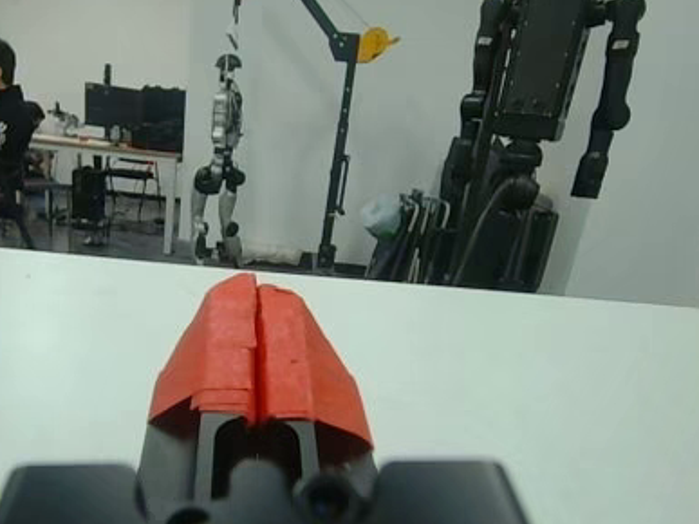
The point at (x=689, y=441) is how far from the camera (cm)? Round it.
38 centimetres.
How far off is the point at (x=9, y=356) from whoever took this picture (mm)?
312 millimetres.
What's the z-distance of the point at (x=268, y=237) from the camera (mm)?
2743 millimetres.
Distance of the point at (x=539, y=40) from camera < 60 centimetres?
No.
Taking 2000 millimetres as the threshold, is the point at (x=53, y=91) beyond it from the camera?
Yes.
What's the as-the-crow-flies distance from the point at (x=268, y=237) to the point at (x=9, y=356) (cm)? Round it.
244 centimetres.
